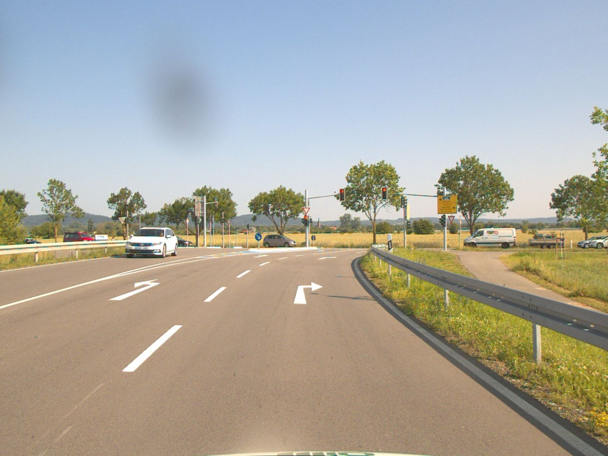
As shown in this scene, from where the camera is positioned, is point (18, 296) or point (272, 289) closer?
point (18, 296)

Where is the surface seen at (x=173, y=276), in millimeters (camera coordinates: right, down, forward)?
(-3877, 1387, 18224)

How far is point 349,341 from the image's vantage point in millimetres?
8154

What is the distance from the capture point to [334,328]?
9266 mm

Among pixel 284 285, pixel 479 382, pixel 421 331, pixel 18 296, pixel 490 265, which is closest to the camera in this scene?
pixel 479 382

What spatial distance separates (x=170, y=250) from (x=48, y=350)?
77.4 feet

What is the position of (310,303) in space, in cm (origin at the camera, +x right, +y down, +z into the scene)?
(13, 143, 1219)

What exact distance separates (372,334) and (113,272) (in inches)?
517

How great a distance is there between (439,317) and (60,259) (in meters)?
21.0

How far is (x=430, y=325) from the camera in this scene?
967 cm

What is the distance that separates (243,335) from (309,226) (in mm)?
55957

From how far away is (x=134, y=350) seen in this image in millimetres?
7454

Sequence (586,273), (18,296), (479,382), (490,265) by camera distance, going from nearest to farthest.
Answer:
(479,382), (18,296), (586,273), (490,265)

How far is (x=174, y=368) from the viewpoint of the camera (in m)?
6.54

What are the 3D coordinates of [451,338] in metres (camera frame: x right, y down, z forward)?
(2.07, 1.48, 8.67)

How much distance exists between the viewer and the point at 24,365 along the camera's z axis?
6611mm

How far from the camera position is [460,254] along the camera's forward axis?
180 feet

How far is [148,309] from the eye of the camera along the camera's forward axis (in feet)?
36.4

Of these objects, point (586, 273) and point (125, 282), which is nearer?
point (125, 282)

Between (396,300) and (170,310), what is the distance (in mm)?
4853

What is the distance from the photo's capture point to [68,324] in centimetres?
917

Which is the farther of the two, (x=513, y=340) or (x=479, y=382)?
(x=513, y=340)

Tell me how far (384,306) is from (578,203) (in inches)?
159
